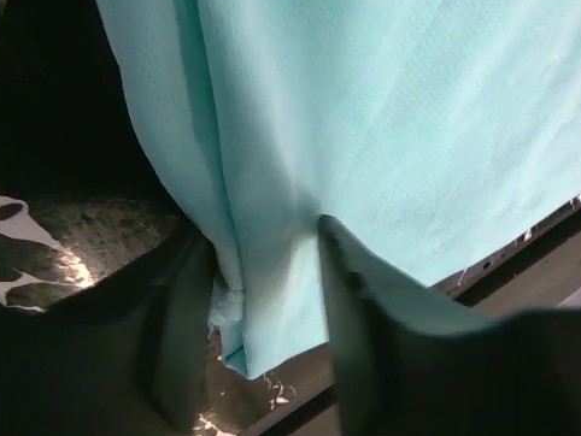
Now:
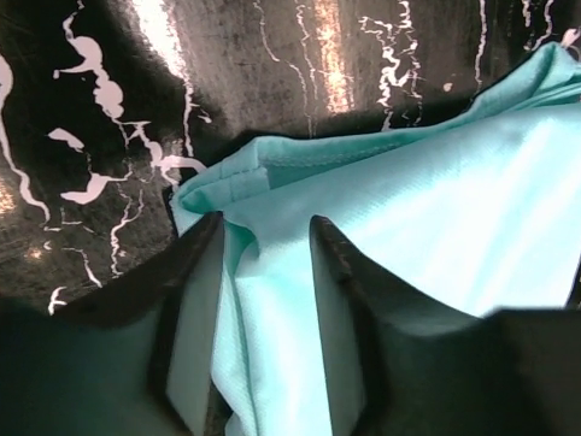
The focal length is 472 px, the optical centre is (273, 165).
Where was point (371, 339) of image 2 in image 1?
on the gripper
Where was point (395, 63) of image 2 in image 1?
out of view
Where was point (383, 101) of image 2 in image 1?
out of view
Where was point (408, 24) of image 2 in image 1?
out of view
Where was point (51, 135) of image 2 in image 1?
out of view
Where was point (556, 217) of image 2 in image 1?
out of view
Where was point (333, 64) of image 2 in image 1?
out of view
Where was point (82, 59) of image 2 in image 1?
out of view
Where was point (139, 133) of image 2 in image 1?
out of view
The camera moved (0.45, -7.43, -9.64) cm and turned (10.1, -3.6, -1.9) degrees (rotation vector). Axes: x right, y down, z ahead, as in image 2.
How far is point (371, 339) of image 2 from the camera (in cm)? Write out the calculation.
In image 1: it moves with the camera, so can't triangulate
Estimated depth ≈ 6.4 cm
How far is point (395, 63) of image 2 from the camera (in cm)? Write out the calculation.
In image 1: out of view, so can't triangulate
Estimated depth ≈ 20.1 cm
